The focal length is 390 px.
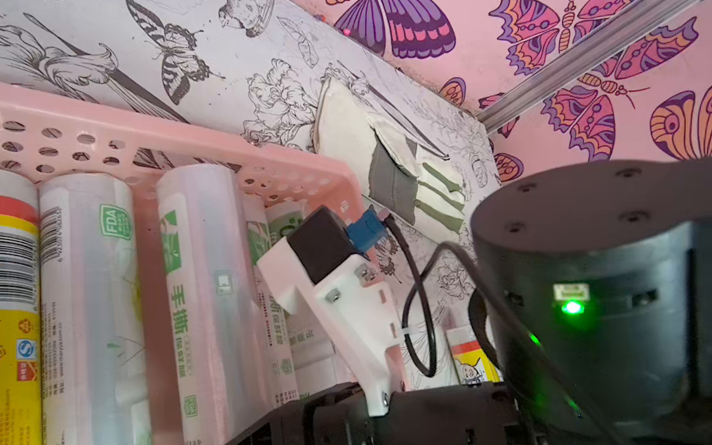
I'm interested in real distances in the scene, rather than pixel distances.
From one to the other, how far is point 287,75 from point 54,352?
0.35 metres

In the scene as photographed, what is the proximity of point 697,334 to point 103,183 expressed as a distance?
25.9cm

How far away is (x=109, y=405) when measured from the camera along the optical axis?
0.18 metres

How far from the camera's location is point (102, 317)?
191 mm

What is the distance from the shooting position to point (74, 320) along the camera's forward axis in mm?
183

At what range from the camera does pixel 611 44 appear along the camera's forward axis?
0.69 m

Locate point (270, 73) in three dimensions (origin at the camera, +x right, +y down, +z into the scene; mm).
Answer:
(-93, -147, 427)

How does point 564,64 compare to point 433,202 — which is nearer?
point 433,202

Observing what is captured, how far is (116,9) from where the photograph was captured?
1.071 feet

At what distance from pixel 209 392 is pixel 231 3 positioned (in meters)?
0.39

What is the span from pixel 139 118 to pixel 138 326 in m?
0.11

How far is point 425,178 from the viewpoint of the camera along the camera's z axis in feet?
1.79

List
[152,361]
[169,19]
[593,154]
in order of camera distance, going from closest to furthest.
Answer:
[152,361] < [169,19] < [593,154]

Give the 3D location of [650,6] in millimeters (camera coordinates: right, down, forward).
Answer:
(447, -306, 657)

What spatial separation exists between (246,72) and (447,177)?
31.5cm

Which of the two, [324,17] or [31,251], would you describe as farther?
[324,17]

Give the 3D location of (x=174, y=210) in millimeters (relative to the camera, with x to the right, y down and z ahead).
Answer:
(-104, -6, 218)

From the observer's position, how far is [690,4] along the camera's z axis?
0.64m

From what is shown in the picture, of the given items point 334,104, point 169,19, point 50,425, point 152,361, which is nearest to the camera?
point 50,425

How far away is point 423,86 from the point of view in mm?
728

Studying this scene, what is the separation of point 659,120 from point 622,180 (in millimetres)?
655

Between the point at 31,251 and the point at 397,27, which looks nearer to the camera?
the point at 31,251

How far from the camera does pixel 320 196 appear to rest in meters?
0.33
